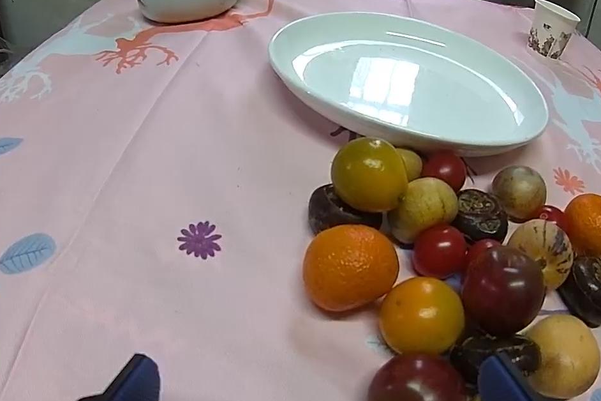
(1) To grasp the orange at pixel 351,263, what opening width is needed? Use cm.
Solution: approximately 4.4 centimetres
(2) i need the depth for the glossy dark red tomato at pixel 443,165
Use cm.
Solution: approximately 23.7 centimetres
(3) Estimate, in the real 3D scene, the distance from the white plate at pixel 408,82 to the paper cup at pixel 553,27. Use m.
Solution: approximately 0.291 metres
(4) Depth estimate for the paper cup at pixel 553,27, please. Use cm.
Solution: approximately 40.8 centimetres
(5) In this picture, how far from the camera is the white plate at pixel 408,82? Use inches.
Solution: approximately 13.3 inches
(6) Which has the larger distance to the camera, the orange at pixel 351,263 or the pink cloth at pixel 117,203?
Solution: the pink cloth
